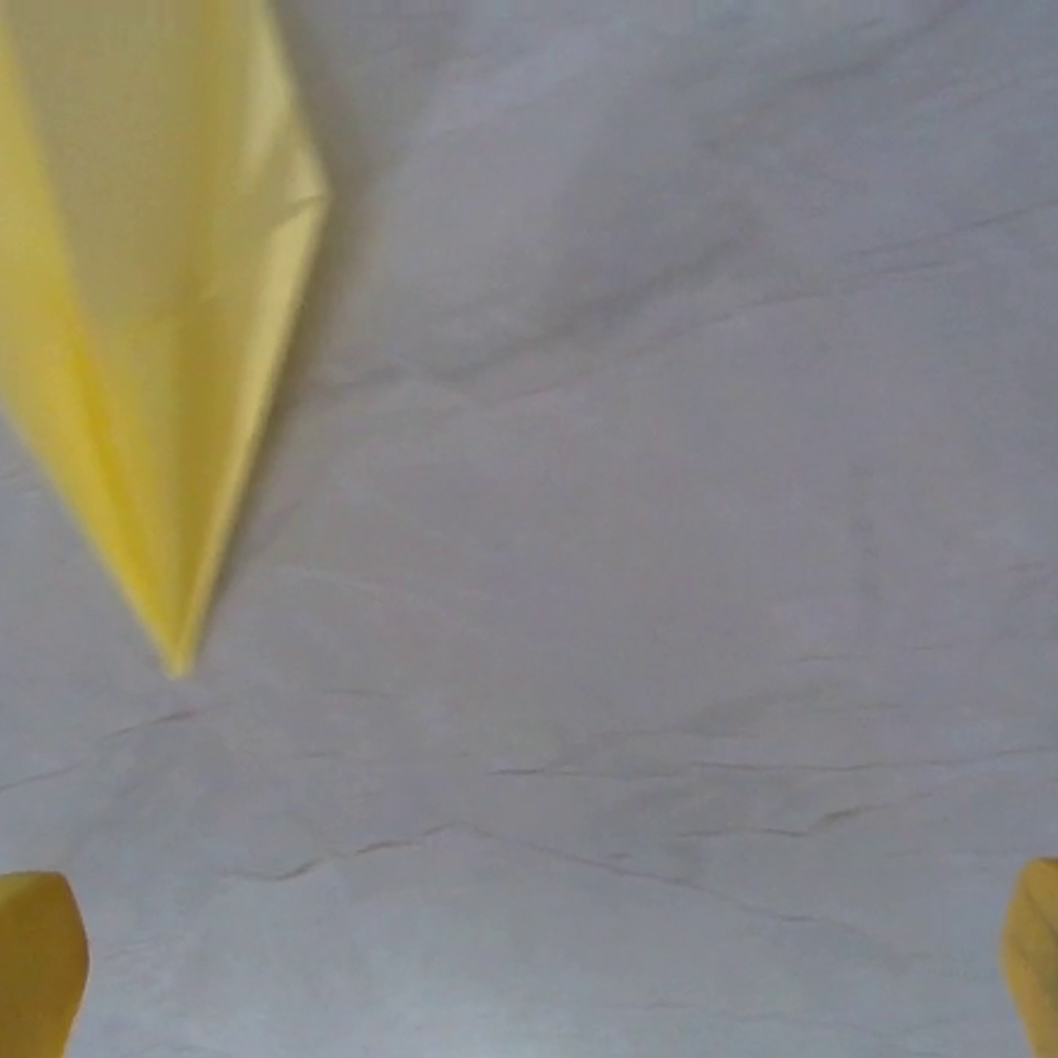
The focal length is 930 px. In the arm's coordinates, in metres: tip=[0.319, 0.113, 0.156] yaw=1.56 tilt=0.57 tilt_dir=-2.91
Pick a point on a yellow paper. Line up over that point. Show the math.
Yellow paper: at (119, 206)
Going straight down, the gripper lands at: (625, 760)
Gap right in the picture ≈ -0.129 m
Gap up in the picture ≈ 0.147 m
Picture right, in the arm's axes = (cos(yaw), sin(yaw)) = (cos(1.56), sin(1.56)) = (0.011, 1.000)
Picture up, in the arm's axes = (-sin(yaw), cos(yaw)) = (-1.000, 0.011)
Move = gap right × picture right + gap up × picture up = -0.129 × (0.011, 1.000) + 0.147 × (-1.000, 0.011) = (-0.148, -0.127) m
Goal = tip + move = (0.319, 0.113) + (-0.148, -0.127) = (0.171, -0.014) m
Distance to move = √((-0.148)² + (-0.127)²) = 0.195 m
Lined up to begin with (within 0.02 m)? 0.195 ≥ 0.02, so no
